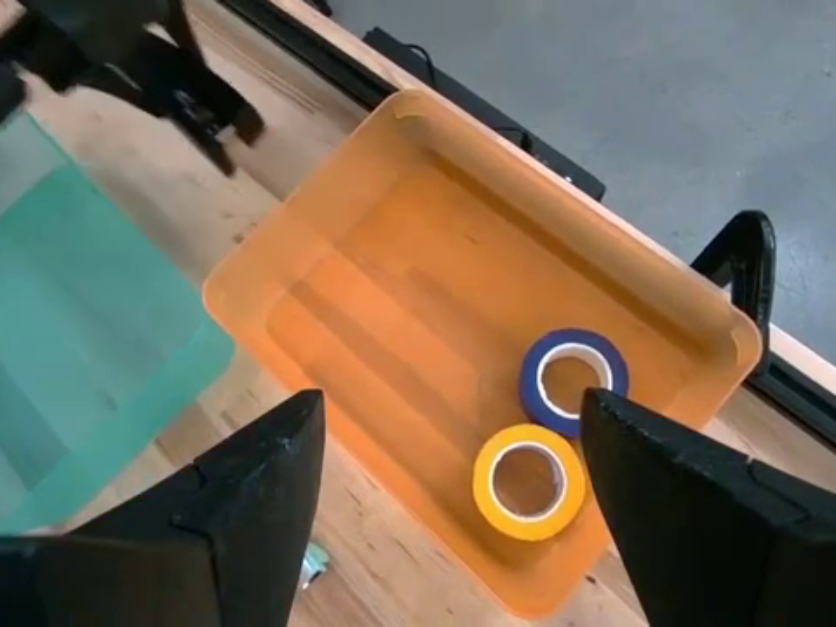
In the approach direction, what's the distance between the fingertips and the orange tray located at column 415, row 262?
Answer:
Still 27.8 centimetres.
To get my fingers lined up with the orange tray, which way and how far do I move sideways?
Answer:
About 0.5 centimetres left.
